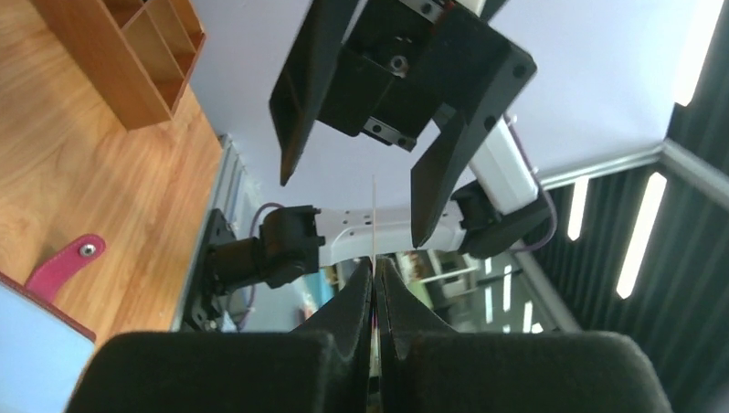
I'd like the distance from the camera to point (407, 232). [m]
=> around 0.504 meters
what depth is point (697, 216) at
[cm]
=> around 252.2 centimeters
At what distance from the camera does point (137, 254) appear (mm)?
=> around 380 millimeters
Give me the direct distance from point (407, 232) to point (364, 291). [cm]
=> around 40.4 centimeters
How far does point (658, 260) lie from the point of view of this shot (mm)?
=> around 2905 millimeters
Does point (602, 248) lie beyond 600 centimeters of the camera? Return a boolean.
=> false
